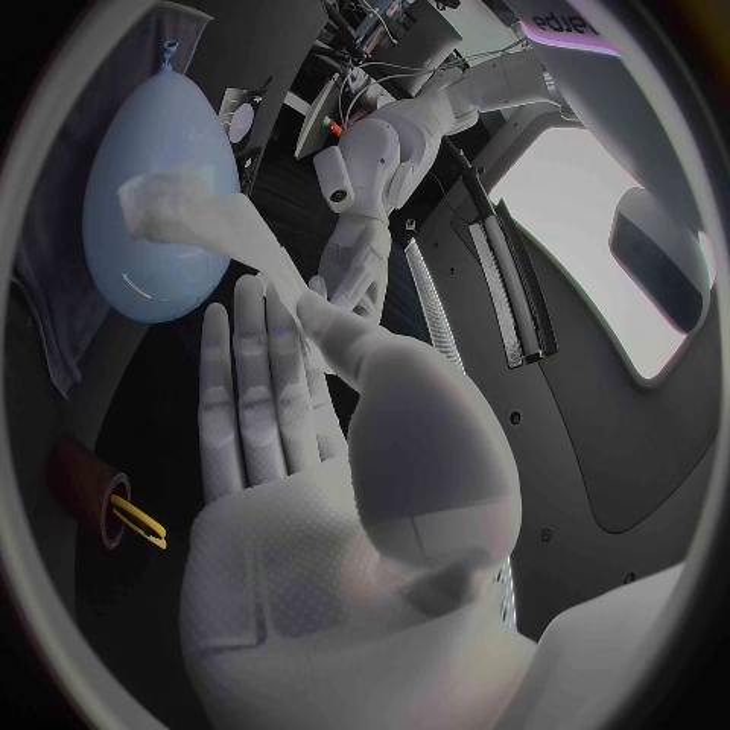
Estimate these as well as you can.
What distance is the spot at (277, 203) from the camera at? That's 1.34 m.
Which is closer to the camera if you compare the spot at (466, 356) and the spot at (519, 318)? It looks like the spot at (519, 318) is nearer.
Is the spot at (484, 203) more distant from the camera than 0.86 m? No
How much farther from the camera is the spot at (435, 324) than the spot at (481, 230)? I'd say 1.63 m.
